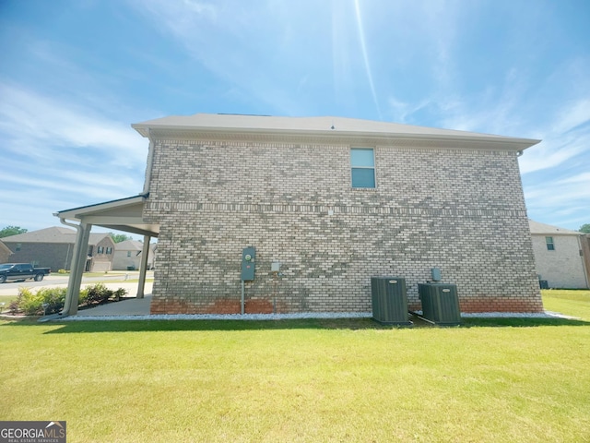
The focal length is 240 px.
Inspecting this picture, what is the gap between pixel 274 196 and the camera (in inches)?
307

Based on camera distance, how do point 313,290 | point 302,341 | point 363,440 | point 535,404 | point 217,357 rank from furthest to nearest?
point 313,290 → point 302,341 → point 217,357 → point 535,404 → point 363,440

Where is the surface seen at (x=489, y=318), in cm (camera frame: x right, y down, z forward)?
(552, 277, 681)

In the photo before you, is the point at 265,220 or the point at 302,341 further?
the point at 265,220

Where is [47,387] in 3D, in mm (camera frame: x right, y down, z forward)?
(-3081, 2059, 2980)

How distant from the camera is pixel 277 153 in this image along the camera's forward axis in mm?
8102

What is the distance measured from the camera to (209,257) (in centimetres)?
736

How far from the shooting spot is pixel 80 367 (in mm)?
3561

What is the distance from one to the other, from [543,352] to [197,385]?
578 cm

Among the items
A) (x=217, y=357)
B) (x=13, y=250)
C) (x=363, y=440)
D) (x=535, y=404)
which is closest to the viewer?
(x=363, y=440)

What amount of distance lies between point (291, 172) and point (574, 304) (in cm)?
1263

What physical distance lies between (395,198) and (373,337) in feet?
15.4

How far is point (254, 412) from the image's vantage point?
2.51 meters

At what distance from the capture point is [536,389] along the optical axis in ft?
9.67

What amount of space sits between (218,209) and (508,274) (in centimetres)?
959

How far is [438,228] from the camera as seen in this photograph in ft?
25.9

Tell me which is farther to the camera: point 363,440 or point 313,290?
point 313,290

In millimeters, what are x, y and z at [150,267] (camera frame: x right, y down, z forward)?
(-27844, 8807, 46219)

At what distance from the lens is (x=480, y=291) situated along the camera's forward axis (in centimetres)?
765

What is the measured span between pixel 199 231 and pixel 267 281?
104 inches

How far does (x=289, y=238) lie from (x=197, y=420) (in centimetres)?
546

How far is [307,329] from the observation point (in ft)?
18.4
